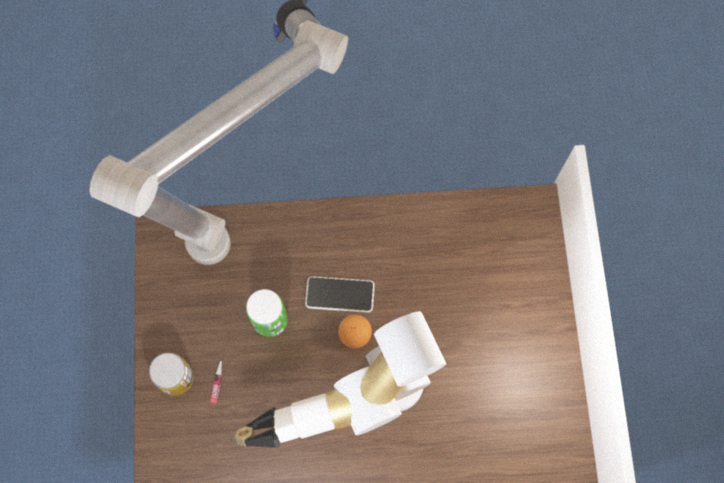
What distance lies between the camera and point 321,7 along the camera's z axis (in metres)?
3.148

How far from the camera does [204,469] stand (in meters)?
1.917

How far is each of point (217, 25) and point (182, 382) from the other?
161.2 cm

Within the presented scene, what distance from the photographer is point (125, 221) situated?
2.921m

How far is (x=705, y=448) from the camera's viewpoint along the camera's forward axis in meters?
2.713

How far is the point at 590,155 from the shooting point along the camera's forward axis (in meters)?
2.987

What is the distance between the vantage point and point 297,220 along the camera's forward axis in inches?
81.79

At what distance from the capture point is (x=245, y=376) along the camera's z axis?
197.3 centimetres

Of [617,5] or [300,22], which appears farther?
[617,5]

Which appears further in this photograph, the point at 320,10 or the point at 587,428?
the point at 320,10

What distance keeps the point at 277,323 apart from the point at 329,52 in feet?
1.889

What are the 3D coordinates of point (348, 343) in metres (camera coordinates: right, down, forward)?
(-0.030, 0.216, 1.948)

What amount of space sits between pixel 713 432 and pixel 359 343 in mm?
1355

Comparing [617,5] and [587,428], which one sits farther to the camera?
[617,5]

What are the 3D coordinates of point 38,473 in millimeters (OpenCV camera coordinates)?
(-948, 679, 2692)

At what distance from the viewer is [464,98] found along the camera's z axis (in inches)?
119.99

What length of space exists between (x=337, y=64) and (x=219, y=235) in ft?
1.560
